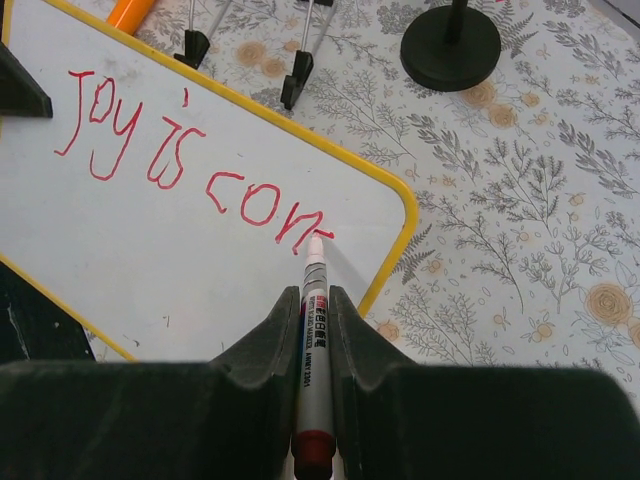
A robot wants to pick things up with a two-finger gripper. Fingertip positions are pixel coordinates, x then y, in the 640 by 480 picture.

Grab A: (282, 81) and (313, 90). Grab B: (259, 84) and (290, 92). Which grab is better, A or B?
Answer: A

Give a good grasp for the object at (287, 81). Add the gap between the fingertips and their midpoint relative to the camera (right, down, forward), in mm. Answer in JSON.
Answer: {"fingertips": [[280, 111], [318, 58]], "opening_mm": 85, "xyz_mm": [-25, -194, 475]}

